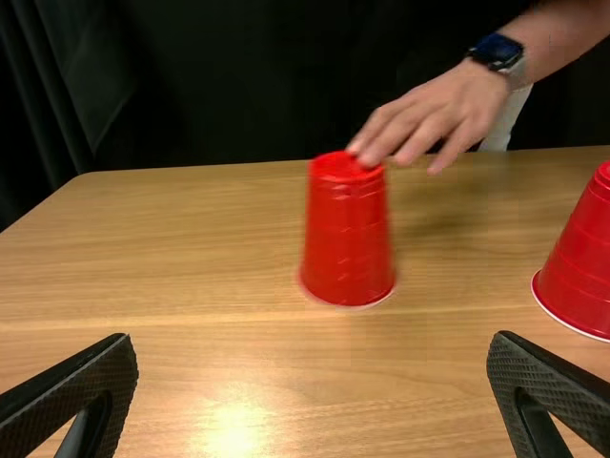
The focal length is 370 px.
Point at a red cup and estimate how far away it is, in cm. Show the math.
Position in the image: (346, 267)
Endpoints: (347, 154), (347, 305)
Span in pixels = 305 - 154 = 151 px
True span ≈ 12.9 cm
Depth = focal length · true span / span in pixels = 370 · 12.9 / 151 = 31.6 cm
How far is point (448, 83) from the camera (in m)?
0.333
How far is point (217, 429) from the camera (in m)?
0.237
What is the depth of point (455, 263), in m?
0.368
